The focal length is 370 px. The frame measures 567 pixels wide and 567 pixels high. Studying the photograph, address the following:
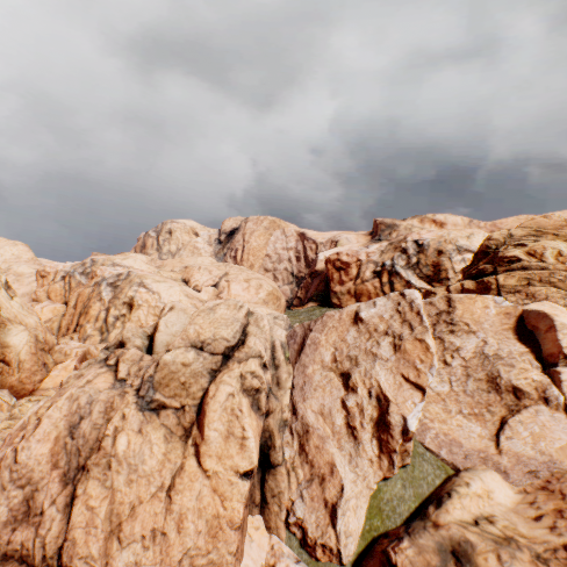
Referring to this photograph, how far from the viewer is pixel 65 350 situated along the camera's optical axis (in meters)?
45.6

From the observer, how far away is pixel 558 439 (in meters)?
11.9

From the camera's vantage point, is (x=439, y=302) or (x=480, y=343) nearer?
(x=480, y=343)

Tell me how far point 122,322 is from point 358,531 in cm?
5266

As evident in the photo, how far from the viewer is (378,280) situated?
224 ft

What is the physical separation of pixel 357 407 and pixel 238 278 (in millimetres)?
64044

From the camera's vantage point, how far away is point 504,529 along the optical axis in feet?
31.6

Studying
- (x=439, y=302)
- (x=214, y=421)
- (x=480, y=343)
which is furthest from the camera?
(x=439, y=302)

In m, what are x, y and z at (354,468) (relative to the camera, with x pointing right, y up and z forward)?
(2.21, -5.81, 12.04)

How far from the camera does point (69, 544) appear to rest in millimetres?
11294

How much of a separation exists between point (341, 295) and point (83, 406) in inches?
2456

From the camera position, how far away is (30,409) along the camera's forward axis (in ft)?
58.2

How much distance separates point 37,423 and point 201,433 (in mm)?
5925

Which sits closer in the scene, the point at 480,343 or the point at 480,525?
the point at 480,525

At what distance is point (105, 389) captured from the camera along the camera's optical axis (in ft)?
45.6

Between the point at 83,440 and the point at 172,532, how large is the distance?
15.6 feet

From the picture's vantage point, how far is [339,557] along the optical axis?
10722mm

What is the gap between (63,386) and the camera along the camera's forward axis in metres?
16.1

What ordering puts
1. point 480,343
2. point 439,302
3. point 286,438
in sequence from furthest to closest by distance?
point 439,302
point 480,343
point 286,438

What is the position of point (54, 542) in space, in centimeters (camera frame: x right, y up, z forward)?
(-712, -799, 1157)

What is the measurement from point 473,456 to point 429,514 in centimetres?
275

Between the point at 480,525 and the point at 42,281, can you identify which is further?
the point at 42,281

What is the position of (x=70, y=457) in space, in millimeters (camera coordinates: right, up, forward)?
(-7349, -5966, 12747)
